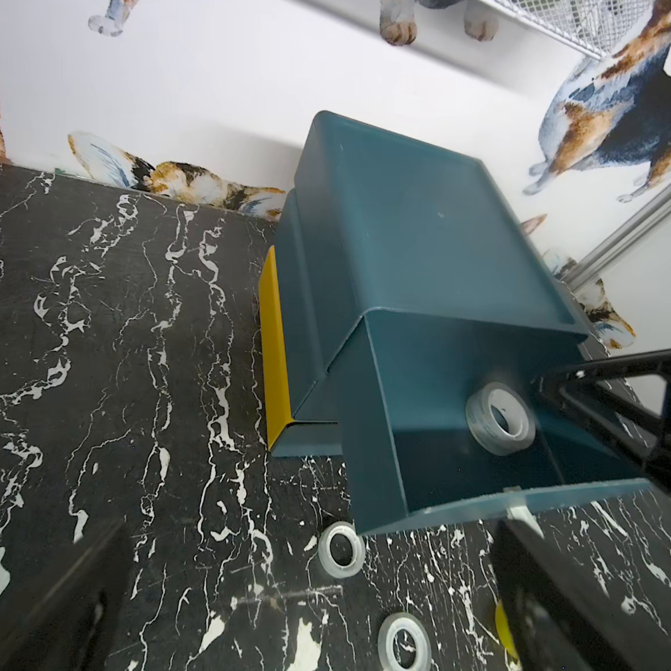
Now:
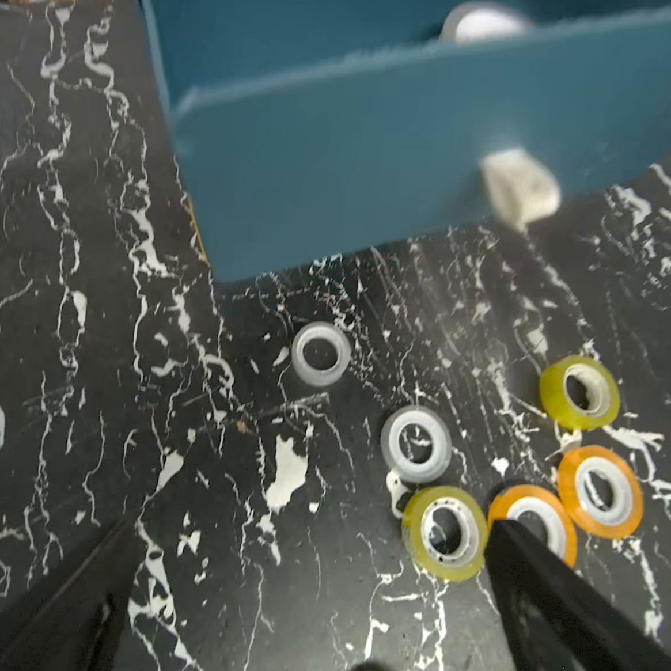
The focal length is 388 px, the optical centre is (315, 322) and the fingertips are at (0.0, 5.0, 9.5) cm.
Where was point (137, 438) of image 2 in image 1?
[191, 596]
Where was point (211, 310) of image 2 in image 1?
[263, 489]
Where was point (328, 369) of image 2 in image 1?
[346, 565]
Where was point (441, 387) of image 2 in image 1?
[425, 599]
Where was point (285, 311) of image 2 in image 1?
[317, 503]
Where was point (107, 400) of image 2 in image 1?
[172, 554]
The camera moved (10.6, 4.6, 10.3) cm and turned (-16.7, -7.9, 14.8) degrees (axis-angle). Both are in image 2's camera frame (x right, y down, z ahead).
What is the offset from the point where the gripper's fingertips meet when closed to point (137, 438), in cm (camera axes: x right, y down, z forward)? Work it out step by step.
Same point in image 1: (191, 596)
Lens distortion: small
Without the rotation = (191, 596) rotated by (16.7, 7.9, -14.8) degrees = (309, 461)
Shift in x = 309 − 137 = 172 px
Pixels from centre = 309 − 315 = -6 px
Depth = (focal length × move right − pixels from centre × move ahead) / shift = (388 × 10.6 − (-6) × 10.3) / 172 = (4112.8 − (-61.8)) / 172 = 4174.6 / 172 = 24.3 cm
Right of the camera ≈ -11.1 cm
Down from the camera ≈ 6.8 cm
Offset = (right, down, depth) − fingertips = (-11.1, 6.8, 24.3) − (0.0, 5.0, 9.5) = (-11.1, 1.8, 14.8) cm
Between the fingers? no
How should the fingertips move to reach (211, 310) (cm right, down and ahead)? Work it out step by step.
Same point in image 1: (263, 489)
Lens distortion: small
Without the rotation = (263, 489) rotated by (16.7, 7.9, -14.8) degrees = (345, 368)
Shift in x = 345 − 211 = 134 px
Pixels from centre = 345 − 315 = 30 px
Depth = (focal length × move right − pixels from centre × move ahead) / shift = (388 × 10.6 − 30 × 10.3) / 134 = (4112.8 − 309) / 134 = 3803.8 / 134 = 28.4 cm
Right of the camera = (x − centre x) × depth / focal length = (211 − 315) × 28.4 / 388 = -7.6 cm
Down from the camera = (y − centre y) × depth / focal length = (310 − 322) × 28.4 / 388 = -0.9 cm
Offset = (right, down, depth) − fingertips = (-7.6, -0.9, 28.4) − (0.0, 5.0, 9.5) = (-7.6, -5.9, 18.9) cm
Between the fingers? no
